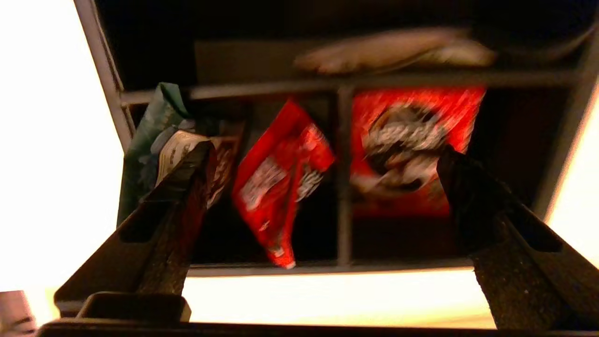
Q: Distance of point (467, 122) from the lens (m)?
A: 0.155
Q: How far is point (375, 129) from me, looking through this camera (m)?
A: 0.157
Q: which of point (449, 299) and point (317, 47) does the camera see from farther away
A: point (449, 299)
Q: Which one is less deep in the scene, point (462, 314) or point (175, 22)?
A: point (175, 22)
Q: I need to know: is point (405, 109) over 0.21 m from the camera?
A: Nope
